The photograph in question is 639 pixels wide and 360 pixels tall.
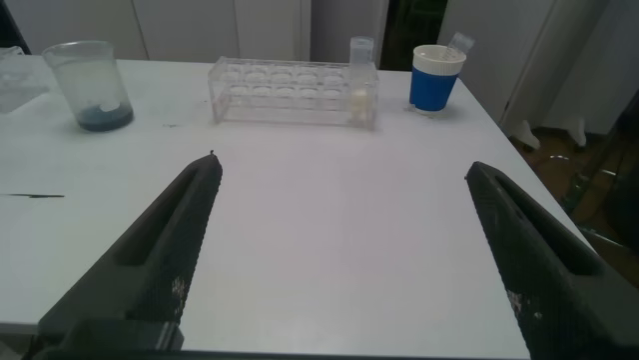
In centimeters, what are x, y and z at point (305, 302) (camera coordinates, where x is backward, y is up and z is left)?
(-26.6, -9.8, 1.0)

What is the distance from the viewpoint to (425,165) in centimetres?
41.4

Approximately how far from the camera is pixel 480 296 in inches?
10.80

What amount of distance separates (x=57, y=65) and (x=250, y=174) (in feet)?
0.877

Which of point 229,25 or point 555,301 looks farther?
point 229,25

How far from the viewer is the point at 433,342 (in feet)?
0.801

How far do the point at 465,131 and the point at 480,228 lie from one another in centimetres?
20.4

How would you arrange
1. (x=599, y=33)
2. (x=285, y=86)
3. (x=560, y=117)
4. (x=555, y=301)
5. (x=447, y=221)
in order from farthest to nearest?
(x=560, y=117)
(x=599, y=33)
(x=285, y=86)
(x=447, y=221)
(x=555, y=301)

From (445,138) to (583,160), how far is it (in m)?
1.677

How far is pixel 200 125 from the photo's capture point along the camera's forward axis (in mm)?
476

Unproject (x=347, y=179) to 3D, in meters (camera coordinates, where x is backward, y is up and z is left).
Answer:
(-0.388, 0.005, -0.036)

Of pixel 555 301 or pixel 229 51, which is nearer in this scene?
pixel 555 301

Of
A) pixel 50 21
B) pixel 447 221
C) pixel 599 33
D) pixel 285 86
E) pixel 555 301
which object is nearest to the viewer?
pixel 555 301

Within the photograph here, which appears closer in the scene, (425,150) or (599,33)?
(425,150)

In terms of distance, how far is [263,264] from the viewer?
293 mm

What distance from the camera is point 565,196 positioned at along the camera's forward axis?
1.045 metres

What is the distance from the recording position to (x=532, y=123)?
68.46 inches

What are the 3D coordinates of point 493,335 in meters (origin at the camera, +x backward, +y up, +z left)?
(-0.249, -0.118, -0.137)

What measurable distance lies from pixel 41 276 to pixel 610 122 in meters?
2.352

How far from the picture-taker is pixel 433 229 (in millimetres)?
331

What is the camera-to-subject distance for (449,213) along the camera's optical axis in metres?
0.349

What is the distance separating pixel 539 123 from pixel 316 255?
1.983 meters

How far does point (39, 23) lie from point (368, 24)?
1.212 meters
